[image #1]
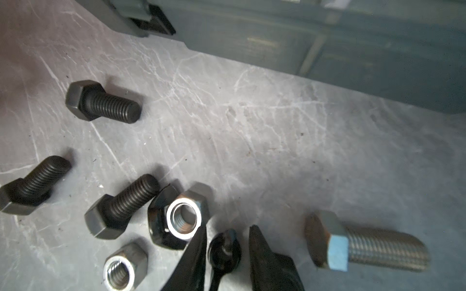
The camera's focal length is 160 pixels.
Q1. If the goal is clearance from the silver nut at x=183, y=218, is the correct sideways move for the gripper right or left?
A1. Right.

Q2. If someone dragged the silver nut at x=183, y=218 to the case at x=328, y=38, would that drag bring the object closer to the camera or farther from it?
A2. Closer.

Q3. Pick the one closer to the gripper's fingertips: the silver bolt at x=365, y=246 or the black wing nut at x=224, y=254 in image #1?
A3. The black wing nut.

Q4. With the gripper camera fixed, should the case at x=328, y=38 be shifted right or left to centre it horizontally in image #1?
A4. Left.

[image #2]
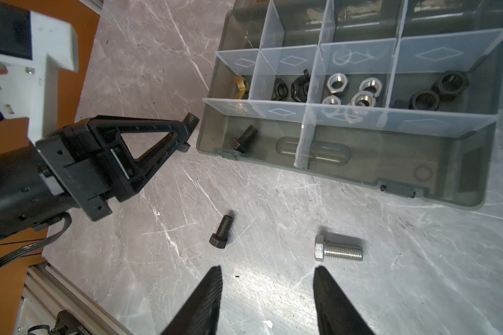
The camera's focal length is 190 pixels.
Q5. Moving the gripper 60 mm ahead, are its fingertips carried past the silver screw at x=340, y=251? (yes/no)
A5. No.

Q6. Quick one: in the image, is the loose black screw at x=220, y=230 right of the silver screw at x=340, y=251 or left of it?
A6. Left.

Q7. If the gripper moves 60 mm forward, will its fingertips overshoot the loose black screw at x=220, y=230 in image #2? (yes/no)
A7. No.

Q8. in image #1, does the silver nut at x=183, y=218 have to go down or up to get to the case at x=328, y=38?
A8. Up.

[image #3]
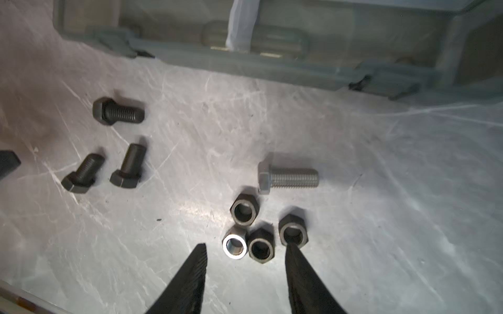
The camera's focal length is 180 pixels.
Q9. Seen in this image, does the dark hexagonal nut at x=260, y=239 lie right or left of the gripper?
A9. Right.

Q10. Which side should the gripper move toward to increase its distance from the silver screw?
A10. Left.

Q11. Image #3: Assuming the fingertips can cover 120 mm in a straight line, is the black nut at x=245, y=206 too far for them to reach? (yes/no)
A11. No.

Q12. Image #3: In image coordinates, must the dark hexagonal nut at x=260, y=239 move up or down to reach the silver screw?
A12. Up.

